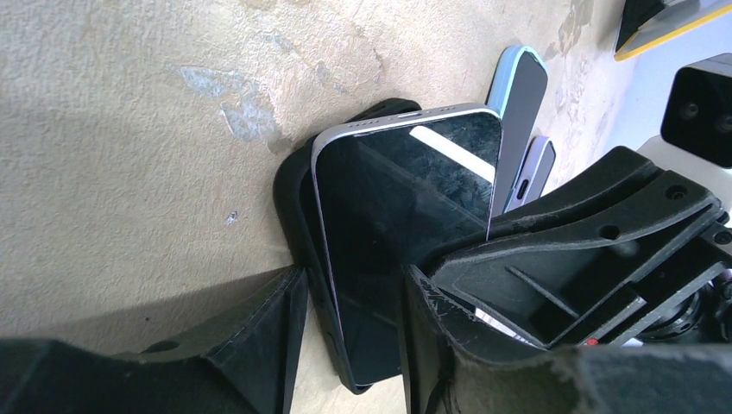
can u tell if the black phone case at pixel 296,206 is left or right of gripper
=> left
